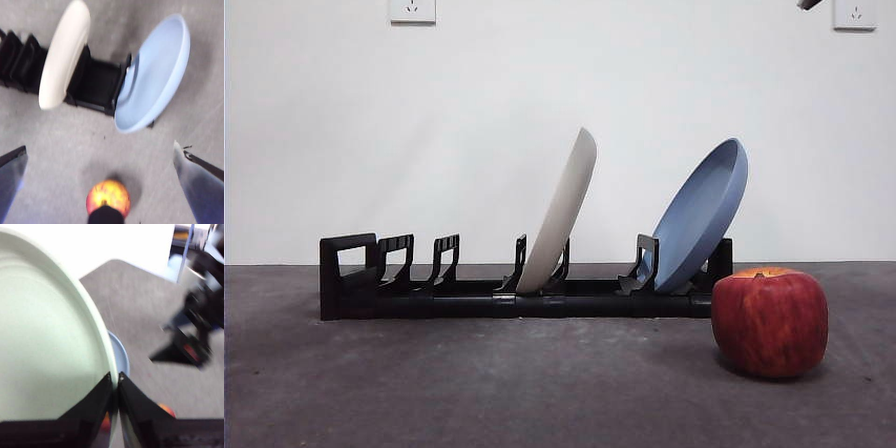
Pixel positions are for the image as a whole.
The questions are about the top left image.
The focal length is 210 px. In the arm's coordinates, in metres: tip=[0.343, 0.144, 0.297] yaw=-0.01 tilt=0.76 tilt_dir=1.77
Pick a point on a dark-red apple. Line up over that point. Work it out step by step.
Dark-red apple: at (108, 196)
Where the gripper would land: (129, 178)
Gap right in the picture ≈ -0.031 m
Gap up in the picture ≈ -0.030 m
Picture right, in the arm's axes = (cos(yaw), sin(yaw)) = (cos(-0.01), sin(-0.01)) = (1.000, -0.010)
Picture up, in the arm's axes = (-sin(yaw), cos(yaw)) = (0.010, 1.000)
Move = gap right · picture right + gap up · picture up = -0.031 · (1.000, -0.010) + (-0.030) · (0.010, 1.000) = (-0.031, -0.030) m
Goal = tip + move = (0.343, 0.144) + (-0.031, -0.030) = (0.312, 0.114) m
Distance to move = √((-0.031)² + (-0.030)²) = 0.043 m
Lined up before moving (within 0.02 m)? 0.043 ≥ 0.02, so no
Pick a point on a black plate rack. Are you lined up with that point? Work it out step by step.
Black plate rack: at (94, 86)
Where the gripper would land: (129, 178)
Gap right in the picture ≈ -0.066 m
Gap up in the picture ≈ 0.188 m
Picture right, in the arm's axes = (cos(yaw), sin(yaw)) = (cos(-0.01), sin(-0.01)) = (1.000, -0.010)
Picture up, in the arm's axes = (-sin(yaw), cos(yaw)) = (0.010, 1.000)
Move = gap right · picture right + gap up · picture up = -0.066 · (1.000, -0.010) + 0.188 · (0.010, 1.000) = (-0.064, 0.189) m
Goal = tip + move = (0.343, 0.144) + (-0.064, 0.189) = (0.279, 0.333) m
Distance to move = √((-0.064)² + 0.189²) = 0.200 m
Lined up (within 0.02 m)? 0.200 ≥ 0.02, so no
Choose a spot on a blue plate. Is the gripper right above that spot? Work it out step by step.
Blue plate: at (155, 74)
Where the gripper would land: (129, 178)
Gap right in the picture ≈ 0.054 m
Gap up in the picture ≈ 0.164 m
Picture right, in the arm's axes = (cos(yaw), sin(yaw)) = (cos(-0.01), sin(-0.01)) = (1.000, -0.010)
Picture up, in the arm's axes = (-sin(yaw), cos(yaw)) = (0.010, 1.000)
Move = gap right · picture right + gap up · picture up = 0.054 · (1.000, -0.010) + 0.164 · (0.010, 1.000) = (0.056, 0.163) m
Goal = tip + move = (0.343, 0.144) + (0.056, 0.163) = (0.399, 0.307) m
Distance to move = √(0.056² + 0.163²) = 0.172 m
Lined up (within 0.02 m)? 0.172 ≥ 0.02, so no
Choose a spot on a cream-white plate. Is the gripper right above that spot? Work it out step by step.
Cream-white plate: at (65, 53)
Where the gripper would land: (129, 178)
Gap right in the picture ≈ -0.074 m
Gap up in the picture ≈ 0.158 m
Picture right, in the arm's axes = (cos(yaw), sin(yaw)) = (cos(-0.01), sin(-0.01)) = (1.000, -0.010)
Picture up, in the arm's axes = (-sin(yaw), cos(yaw)) = (0.010, 1.000)
Move = gap right · picture right + gap up · picture up = -0.074 · (1.000, -0.010) + 0.158 · (0.010, 1.000) = (-0.072, 0.159) m
Goal = tip + move = (0.343, 0.144) + (-0.072, 0.159) = (0.271, 0.303) m
Distance to move = √((-0.072)² + 0.159²) = 0.175 m
Lined up (within 0.02 m)? 0.175 ≥ 0.02, so no
